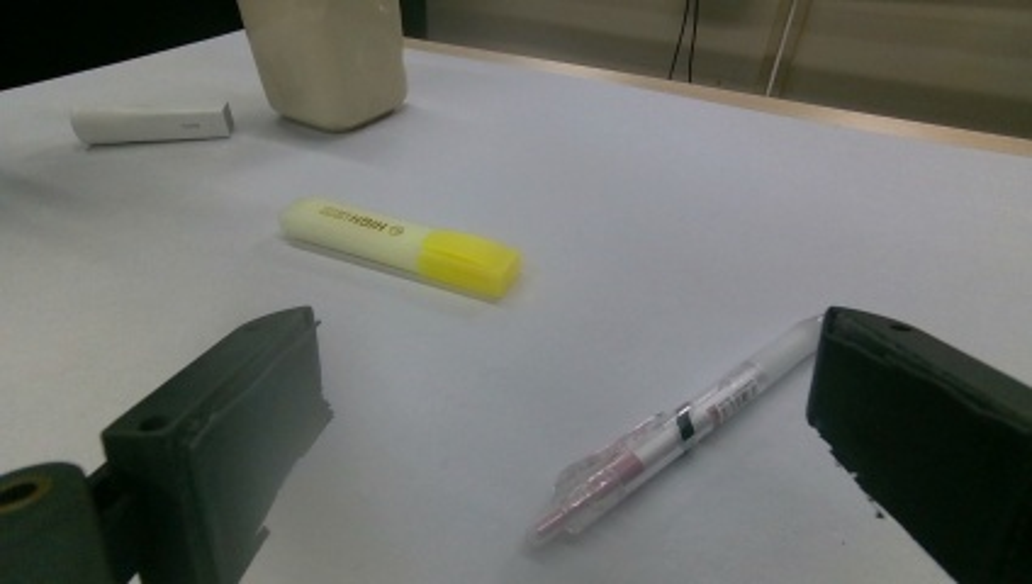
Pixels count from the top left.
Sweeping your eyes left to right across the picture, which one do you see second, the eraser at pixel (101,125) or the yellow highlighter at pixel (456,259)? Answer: The yellow highlighter.
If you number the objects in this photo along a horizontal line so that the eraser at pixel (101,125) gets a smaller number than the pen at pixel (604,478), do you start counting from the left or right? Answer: Left.
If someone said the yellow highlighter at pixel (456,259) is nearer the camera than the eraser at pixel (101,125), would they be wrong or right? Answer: Right.
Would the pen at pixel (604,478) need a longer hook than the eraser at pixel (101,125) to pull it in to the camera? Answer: No.
